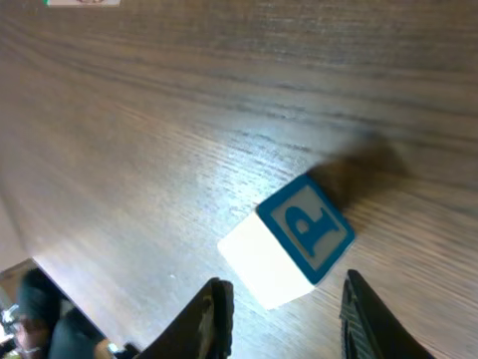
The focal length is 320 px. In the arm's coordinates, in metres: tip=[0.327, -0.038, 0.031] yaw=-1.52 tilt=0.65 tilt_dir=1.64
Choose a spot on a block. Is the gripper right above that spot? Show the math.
Block: pixel (287, 243)
Where the gripper would land: (284, 282)
Error right in the picture ≈ -0.001 m
Error up in the picture ≈ 0.013 m
Picture right, in the arm's axes = (cos(yaw), sin(yaw)) = (cos(-1.52), sin(-1.52)) = (0.051, -0.999)
Picture up, in the arm's axes = (-sin(yaw), cos(yaw)) = (0.999, 0.051)
Move = error right × picture right + error up × picture up = -0.001 × (0.051, -0.999) + 0.013 × (0.999, 0.051) = (0.013, 0.002) m
Target = tip + move = (0.327, -0.038) + (0.013, 0.002) = (0.340, -0.036) m
Length of the move = √(0.013² + 0.002²) = 0.013 m
Lined up (within 0.02 m)? 0.013 < 0.02, so yes
